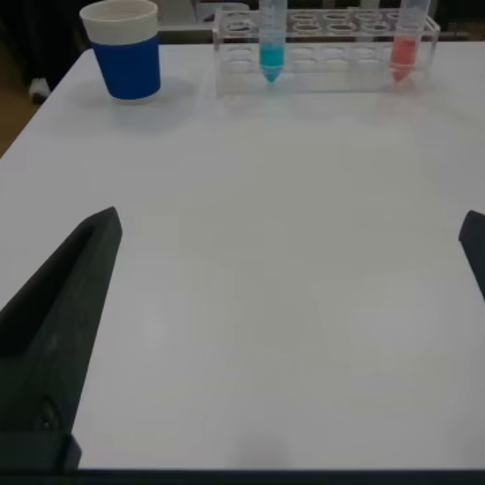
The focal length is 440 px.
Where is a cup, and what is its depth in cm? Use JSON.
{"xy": [136, 55], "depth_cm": 44.1}
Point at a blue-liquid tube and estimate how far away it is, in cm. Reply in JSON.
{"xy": [268, 59], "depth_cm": 47.2}
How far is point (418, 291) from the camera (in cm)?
28.8
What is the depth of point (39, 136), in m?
0.434
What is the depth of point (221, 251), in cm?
31.7
